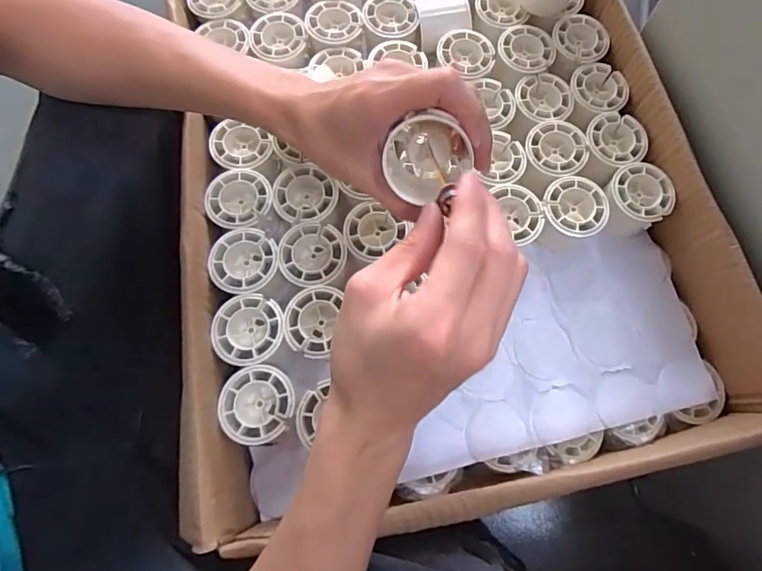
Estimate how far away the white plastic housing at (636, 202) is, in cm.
44.7
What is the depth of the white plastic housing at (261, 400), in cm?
38.3
